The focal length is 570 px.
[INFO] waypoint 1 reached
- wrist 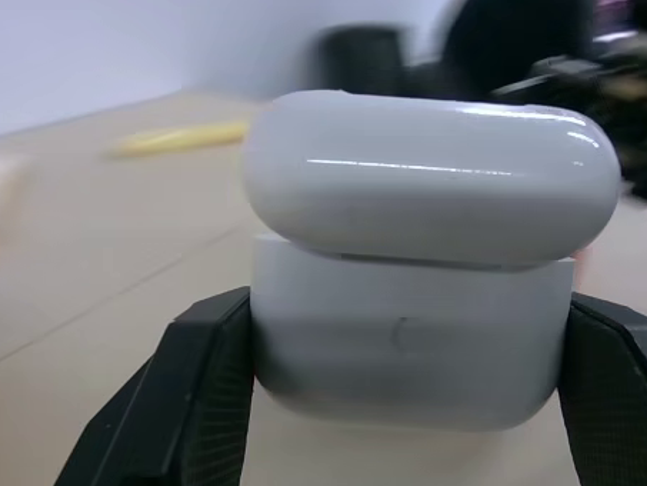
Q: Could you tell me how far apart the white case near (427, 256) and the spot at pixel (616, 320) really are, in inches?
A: 1 in or so.
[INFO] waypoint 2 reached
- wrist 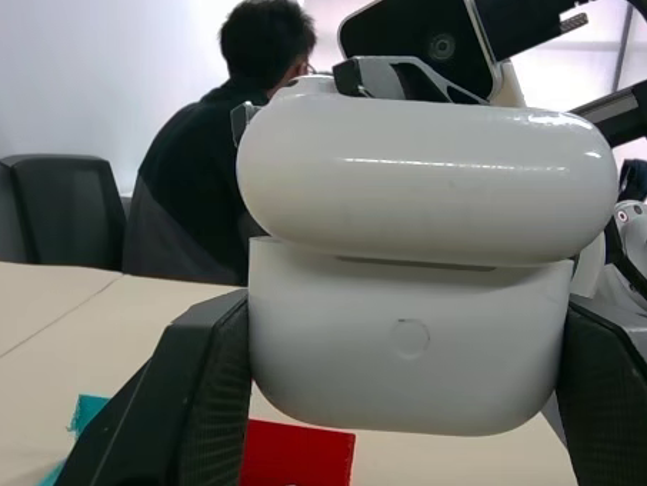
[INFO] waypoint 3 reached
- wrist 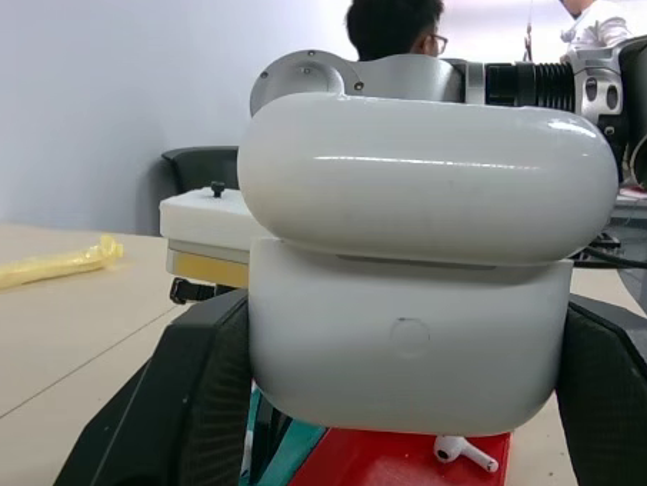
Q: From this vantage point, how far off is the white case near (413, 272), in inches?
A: About 3 in from the camera.
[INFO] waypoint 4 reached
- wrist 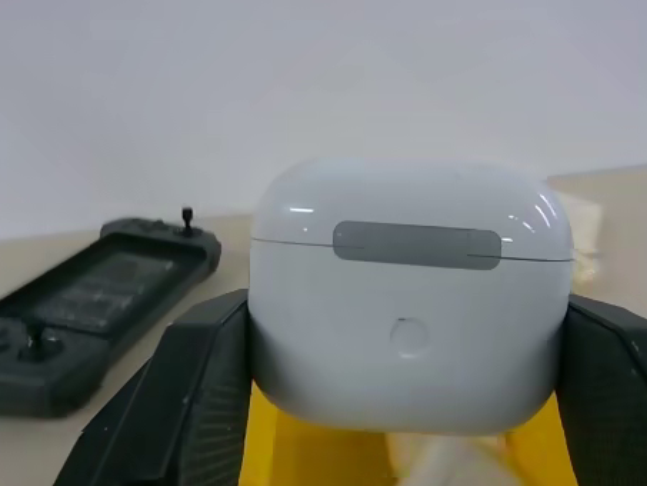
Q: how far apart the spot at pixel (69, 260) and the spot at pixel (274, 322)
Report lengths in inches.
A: Straight line: 17 in.
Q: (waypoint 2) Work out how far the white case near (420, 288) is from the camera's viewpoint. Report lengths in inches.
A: I'd estimate 3 in.
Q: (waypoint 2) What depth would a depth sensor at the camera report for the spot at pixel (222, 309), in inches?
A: Somewhere near 3 in.
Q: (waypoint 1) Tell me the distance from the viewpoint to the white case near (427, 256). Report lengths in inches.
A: Its depth is about 3 in.
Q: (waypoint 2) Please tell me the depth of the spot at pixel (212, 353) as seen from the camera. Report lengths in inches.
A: The spot at pixel (212, 353) sits about 3 in away.
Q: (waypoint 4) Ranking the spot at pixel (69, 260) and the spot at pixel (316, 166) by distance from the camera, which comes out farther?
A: The spot at pixel (69, 260) is farther.
